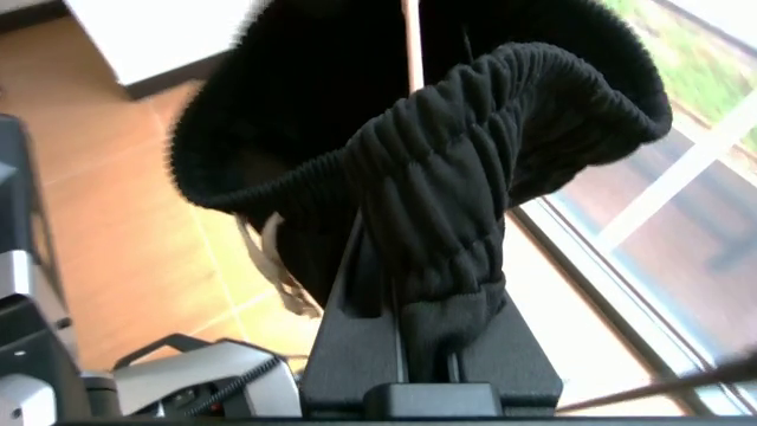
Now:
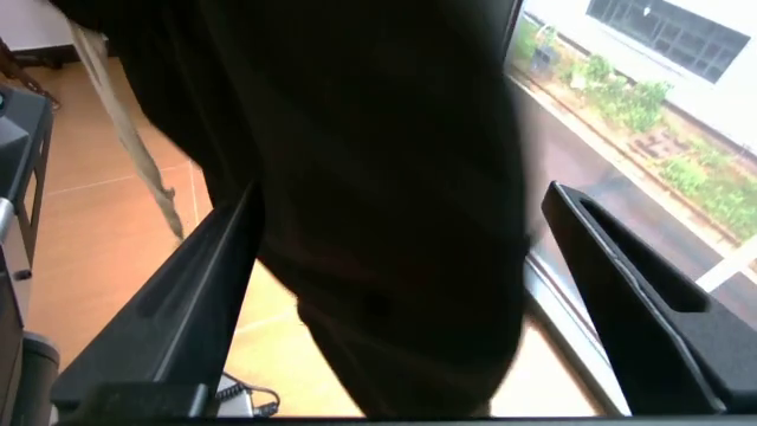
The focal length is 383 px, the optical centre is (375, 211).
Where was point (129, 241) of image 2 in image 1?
[123, 229]
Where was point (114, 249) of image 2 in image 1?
[109, 239]
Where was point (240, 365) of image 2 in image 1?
[265, 331]
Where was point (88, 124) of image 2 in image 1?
[40, 108]
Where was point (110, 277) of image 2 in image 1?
[114, 268]
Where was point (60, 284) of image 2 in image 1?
[66, 283]
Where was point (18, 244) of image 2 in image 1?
[46, 292]
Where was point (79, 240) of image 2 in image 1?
[71, 236]
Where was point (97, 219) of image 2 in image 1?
[83, 211]
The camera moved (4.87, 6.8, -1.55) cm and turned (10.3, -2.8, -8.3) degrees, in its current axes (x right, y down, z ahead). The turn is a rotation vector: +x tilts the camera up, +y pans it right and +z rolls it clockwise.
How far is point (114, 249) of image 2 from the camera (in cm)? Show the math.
Same point in image 1: (109, 239)
Lens distortion: small
With the camera's turn undone = (109, 239) rotated by (-10.3, 2.8, 8.3) degrees = (125, 270)
Parallax in y = 270 - 249 = 21 px
Pixels from centre = 270 - 211 = 59 px
Depth = (focal length * move down - pixels from centre * move ahead) / parallax = (383 * 6.8 - 59 * (-1.55)) / 21 = (2604.4 - (-91.45)) / 21 = 2695.85 / 21 = 128.4 cm
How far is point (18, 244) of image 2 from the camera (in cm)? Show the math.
Same point in image 1: (46, 292)
Lens distortion: small
With the camera's turn undone = (46, 292) rotated by (-10.3, 2.8, 8.3) degrees = (51, 314)
Parallax in y = 314 - 244 = 70 px
Pixels from centre = 314 - 211 = 103 px
Depth = (focal length * move down - pixels from centre * move ahead) / parallax = (383 * 6.8 - 103 * (-1.55)) / 70 = (2604.4 - (-159.65)) / 70 = 2764.05 / 70 = 39.5 cm
